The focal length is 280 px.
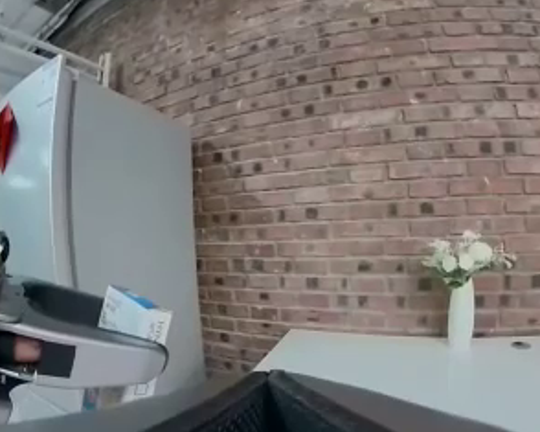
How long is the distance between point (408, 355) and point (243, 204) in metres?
0.712

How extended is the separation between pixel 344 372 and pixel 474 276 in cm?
48.7

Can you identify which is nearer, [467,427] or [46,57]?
[467,427]

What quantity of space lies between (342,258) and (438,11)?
891mm

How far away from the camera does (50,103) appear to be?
0.497 metres

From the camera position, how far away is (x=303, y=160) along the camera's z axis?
2.987 feet

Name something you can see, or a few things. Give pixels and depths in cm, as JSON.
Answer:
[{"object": "box", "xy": [135, 317], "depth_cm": 16.7}]

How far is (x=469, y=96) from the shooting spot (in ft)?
2.355

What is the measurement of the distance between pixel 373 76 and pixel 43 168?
936mm

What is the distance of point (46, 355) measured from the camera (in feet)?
0.363

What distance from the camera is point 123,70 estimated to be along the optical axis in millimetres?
1257

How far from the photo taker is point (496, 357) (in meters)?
0.553

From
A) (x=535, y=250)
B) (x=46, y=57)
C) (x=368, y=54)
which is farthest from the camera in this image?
(x=46, y=57)

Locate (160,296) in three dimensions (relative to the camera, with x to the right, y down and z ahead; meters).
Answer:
(-0.335, 0.243, 0.797)

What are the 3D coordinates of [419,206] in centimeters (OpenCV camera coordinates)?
(44.5, -3.3, 77.4)

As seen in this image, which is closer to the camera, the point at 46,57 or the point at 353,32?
the point at 353,32

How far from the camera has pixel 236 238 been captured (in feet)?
3.278

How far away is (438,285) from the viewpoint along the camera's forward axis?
74.6cm
